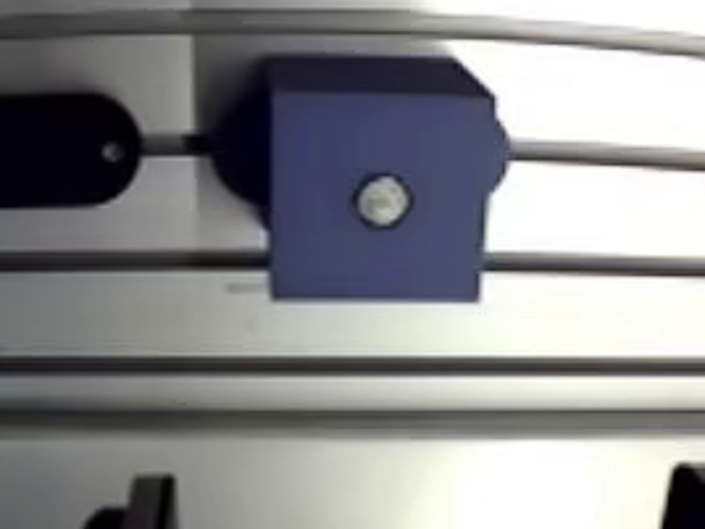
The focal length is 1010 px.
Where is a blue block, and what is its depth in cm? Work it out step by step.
Position in the image: (372, 169)
Edges: (264, 178), (501, 178)
Span in pixels = 501 - 264 = 237 px
Actual span ≈ 8.0 cm
Distance from the camera = focal length · actual span / span in pixels = 1010 · 8.0 / 237 = 34.1 cm
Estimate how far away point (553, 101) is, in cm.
38.5
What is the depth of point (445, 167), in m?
0.33
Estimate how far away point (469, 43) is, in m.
0.37
